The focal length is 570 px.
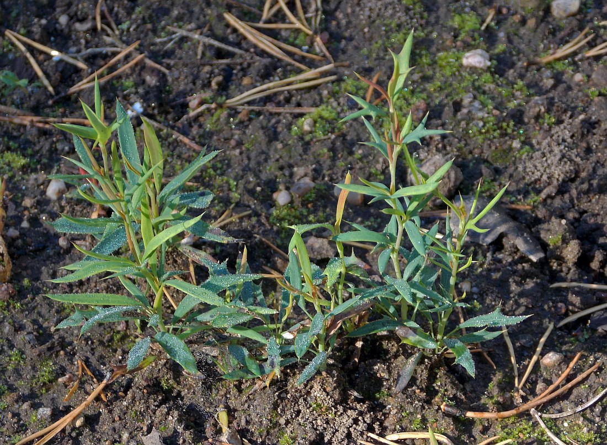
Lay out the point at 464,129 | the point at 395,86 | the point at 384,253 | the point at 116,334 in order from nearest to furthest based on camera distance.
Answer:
the point at 395,86 < the point at 384,253 < the point at 116,334 < the point at 464,129

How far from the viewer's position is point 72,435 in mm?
2061

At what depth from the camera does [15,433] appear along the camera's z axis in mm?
2066

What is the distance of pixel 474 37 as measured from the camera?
3311 mm

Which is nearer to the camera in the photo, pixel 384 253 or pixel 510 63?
pixel 384 253

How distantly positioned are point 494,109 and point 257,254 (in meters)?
1.48

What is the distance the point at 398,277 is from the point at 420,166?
38.8 inches

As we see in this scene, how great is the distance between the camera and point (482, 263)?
8.29 feet

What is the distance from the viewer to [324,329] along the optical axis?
2.04 meters

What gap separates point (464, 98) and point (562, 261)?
102 centimetres

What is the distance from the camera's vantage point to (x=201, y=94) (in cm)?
315

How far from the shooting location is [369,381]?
217cm

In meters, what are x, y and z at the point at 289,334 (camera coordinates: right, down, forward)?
(-0.05, 0.41, 2.09)

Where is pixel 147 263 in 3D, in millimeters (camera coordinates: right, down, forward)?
(-550, 144, 2004)

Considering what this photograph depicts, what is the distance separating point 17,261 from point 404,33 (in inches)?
94.5

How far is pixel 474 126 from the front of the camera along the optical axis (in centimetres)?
295

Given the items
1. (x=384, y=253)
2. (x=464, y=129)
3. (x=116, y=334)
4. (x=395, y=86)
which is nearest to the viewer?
(x=395, y=86)

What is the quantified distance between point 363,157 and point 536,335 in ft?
3.83

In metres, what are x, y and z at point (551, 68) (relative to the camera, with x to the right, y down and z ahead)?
(1.40, -0.86, 3.20)

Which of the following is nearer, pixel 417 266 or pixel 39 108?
pixel 417 266

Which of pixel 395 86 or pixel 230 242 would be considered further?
pixel 230 242

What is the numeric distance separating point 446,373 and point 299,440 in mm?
611

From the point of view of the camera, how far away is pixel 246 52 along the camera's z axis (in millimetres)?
3330
